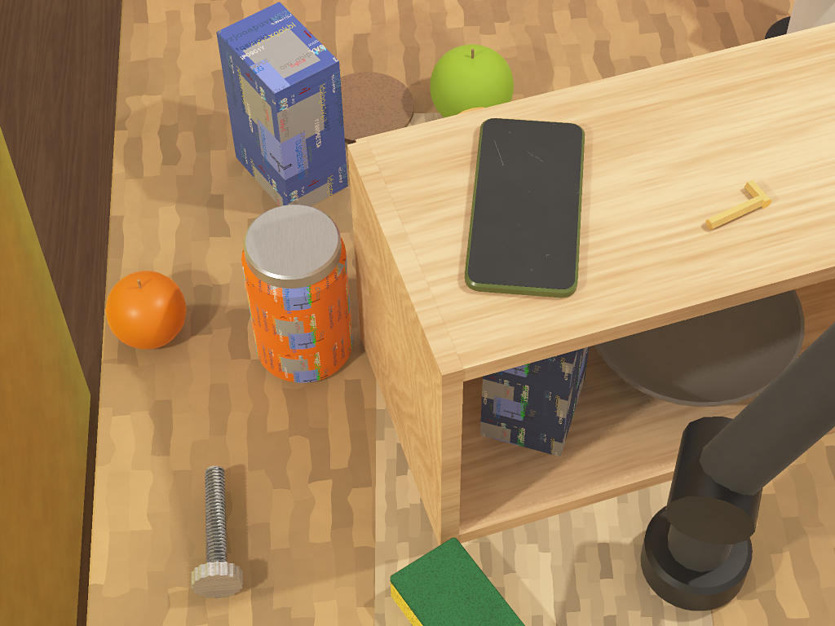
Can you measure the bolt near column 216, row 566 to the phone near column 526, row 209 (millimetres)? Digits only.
350

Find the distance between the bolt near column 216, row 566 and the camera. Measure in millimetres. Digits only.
1091

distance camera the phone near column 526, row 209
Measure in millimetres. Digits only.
1020

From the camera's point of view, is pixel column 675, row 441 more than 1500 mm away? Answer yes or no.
No

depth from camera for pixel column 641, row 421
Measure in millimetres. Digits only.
1190

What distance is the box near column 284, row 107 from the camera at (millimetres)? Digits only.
1236

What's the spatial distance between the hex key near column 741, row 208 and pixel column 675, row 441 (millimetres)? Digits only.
236

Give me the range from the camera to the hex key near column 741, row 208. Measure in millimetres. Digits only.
1020

